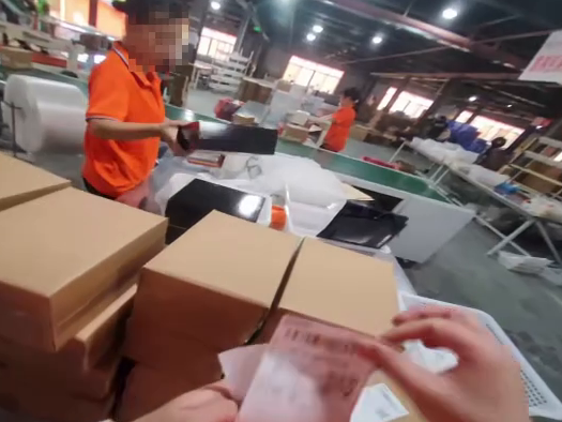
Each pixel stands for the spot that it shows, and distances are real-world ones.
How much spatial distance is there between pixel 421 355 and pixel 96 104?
1261 millimetres

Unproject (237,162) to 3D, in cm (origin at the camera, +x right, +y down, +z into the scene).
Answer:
(-26.5, -37.0, 208.4)

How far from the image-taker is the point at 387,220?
120.3cm

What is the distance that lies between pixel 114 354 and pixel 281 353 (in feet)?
0.993

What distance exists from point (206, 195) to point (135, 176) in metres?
0.578

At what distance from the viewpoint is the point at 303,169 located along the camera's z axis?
2.045 m

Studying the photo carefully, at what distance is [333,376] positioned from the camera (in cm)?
22.5

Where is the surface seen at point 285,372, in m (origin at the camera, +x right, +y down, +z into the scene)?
(0.003, 0.152, 0.223)

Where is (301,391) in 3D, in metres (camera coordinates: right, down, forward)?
(0.015, 0.168, 0.218)

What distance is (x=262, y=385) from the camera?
0.709 feet

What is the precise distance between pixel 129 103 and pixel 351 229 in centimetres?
92.7

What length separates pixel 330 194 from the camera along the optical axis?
177.6cm

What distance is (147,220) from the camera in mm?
400

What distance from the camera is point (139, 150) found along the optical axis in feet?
4.248

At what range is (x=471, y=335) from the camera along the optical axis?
203 mm

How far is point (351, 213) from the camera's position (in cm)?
115.4
